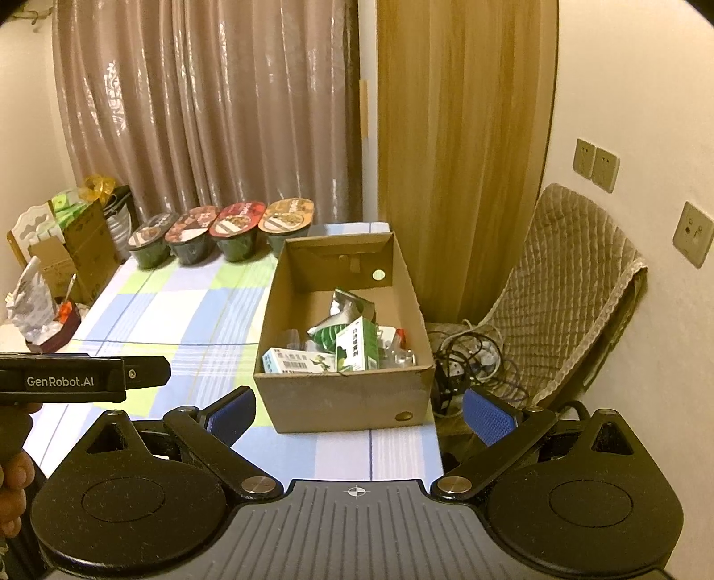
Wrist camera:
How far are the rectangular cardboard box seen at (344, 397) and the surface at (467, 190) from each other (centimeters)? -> 73.9
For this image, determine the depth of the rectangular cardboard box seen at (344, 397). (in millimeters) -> 395
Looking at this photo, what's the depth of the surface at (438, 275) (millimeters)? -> 1074
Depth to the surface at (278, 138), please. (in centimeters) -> 152.9
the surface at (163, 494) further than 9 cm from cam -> No
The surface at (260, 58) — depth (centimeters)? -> 124.7
